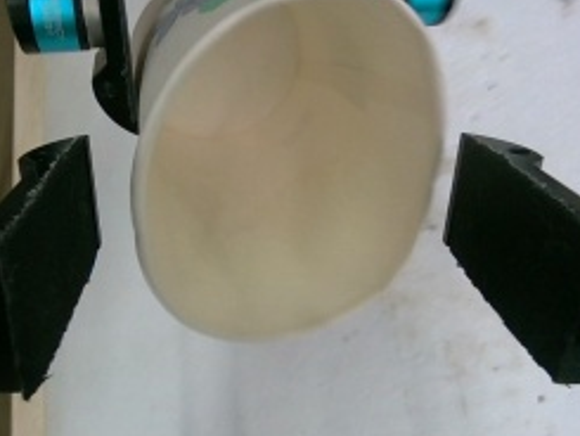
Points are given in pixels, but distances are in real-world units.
Pixel (334, 375) and pixel (65, 408) are 11cm apart.
Looking at pixel (436, 313) and pixel (65, 408), the one further back is pixel (436, 313).
As the crow flies, pixel (548, 69) to pixel (436, 313) is 13cm.
Measured from the camera, the closer of pixel (571, 107) and pixel (110, 323) is pixel (110, 323).
From where the picture was taken, pixel (334, 375) is about 21cm away.
Looking at pixel (36, 131) and pixel (548, 69), what sits nearer the lens is pixel (36, 131).
Measured in 3D, the distance from pixel (110, 323) to pixel (571, 107) is 23cm.
